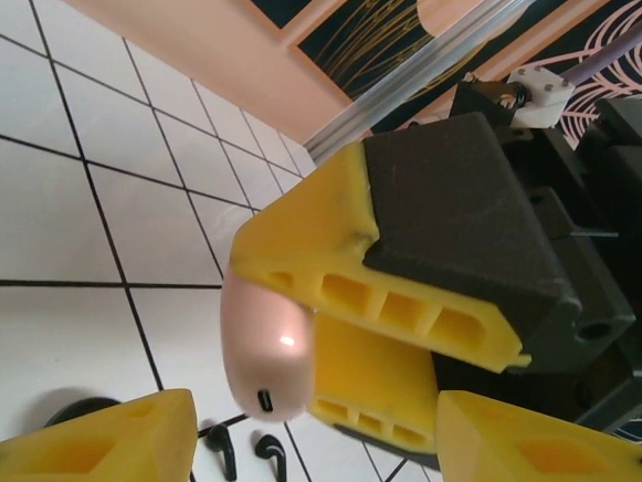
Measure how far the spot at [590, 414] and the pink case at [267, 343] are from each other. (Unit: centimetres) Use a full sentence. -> Going straight from the spot at [590, 414] to the pink case at [267, 343] covers 7.3 centimetres.
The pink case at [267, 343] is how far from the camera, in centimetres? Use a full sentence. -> From the lens, the pink case at [267, 343] is about 9.6 centimetres away.
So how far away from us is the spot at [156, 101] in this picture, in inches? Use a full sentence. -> Measured from the camera, the spot at [156, 101] is 17.1 inches away.
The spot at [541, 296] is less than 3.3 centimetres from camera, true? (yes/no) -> no
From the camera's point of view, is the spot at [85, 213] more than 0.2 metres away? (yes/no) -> yes
